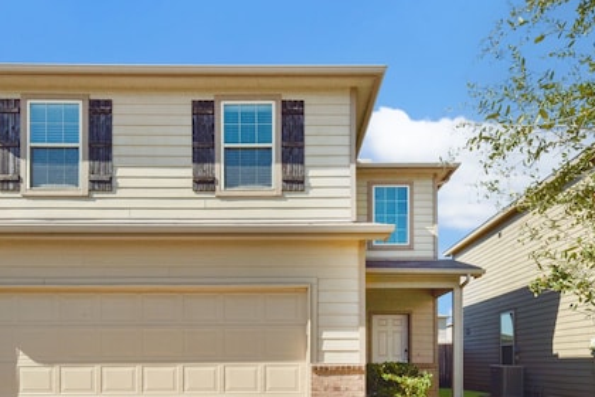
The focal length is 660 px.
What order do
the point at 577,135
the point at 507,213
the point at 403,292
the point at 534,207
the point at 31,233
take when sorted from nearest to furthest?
the point at 577,135 < the point at 534,207 < the point at 31,233 < the point at 403,292 < the point at 507,213

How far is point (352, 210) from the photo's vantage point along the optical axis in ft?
34.2

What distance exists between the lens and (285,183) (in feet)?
34.2

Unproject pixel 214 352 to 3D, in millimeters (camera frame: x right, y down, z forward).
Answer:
(-1238, 2294, 9678)

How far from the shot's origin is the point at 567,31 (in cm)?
645

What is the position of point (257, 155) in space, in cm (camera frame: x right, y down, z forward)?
(-65, -69, 1054)

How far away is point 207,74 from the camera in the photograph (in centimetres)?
1045

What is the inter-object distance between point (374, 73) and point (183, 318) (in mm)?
4798

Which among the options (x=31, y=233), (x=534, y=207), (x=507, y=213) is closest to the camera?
(x=534, y=207)

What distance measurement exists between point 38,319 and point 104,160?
2655mm

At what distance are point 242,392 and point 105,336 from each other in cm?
222

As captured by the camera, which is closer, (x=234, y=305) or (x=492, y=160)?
(x=492, y=160)

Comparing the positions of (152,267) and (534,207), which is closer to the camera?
(534,207)

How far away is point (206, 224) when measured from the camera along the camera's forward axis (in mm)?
9991

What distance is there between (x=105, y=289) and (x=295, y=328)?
2899 millimetres

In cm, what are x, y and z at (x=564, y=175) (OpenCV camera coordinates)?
(283, -24, 717)

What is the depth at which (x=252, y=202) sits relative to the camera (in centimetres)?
1039

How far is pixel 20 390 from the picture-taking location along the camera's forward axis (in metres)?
9.47

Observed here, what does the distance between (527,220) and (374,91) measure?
7.94 meters

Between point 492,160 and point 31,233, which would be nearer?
point 492,160

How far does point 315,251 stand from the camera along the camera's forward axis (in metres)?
9.77

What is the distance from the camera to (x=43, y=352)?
31.3 ft

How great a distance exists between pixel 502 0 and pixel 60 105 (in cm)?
691
